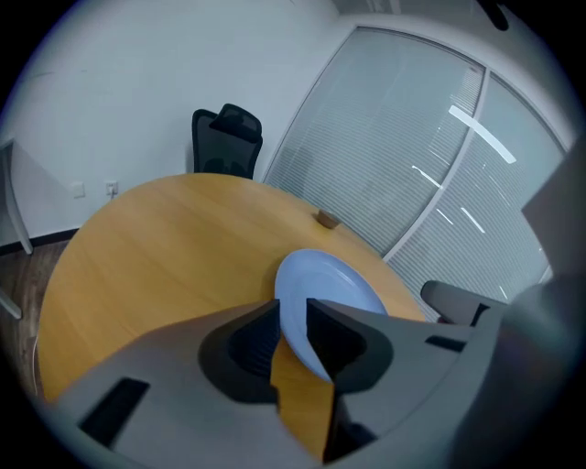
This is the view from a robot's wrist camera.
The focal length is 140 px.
hey which is further back, the spot at column 358, row 183 or the spot at column 259, row 261
Answer in a sentence.
In terms of distance to the camera, between the spot at column 358, row 183 and the spot at column 259, row 261 the larger belongs to the spot at column 358, row 183.
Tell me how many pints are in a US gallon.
There are eight pints in a US gallon.
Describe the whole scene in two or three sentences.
A light blue plate-like object sits on a round wooden table, with a small brown object near the table's far edge. Dark gripper fingers reach in from the bottom of the view. Behind the table are a black mesh chair, a pale wall and large glass panels with horizontal lines.
Next, the distance between the point @ column 227, row 138 and the spot at column 179, row 190. I need it in centimeters. Answer in a sentence.
The 3D distance between the point @ column 227, row 138 and the spot at column 179, row 190 comes to 64.7 centimeters.
The point @ column 227, row 138 is how far from the camera? I need it in centimeters. Answer in a sentence.
The depth at the point @ column 227, row 138 is 68.6 centimeters.
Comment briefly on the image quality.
The image is a bit soft, with wide-angle distortion and dark corners.
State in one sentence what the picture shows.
The picture shows a gripper above a wooden table holding a light blue, plate-like object, in a room with a pale wall and glass panels.
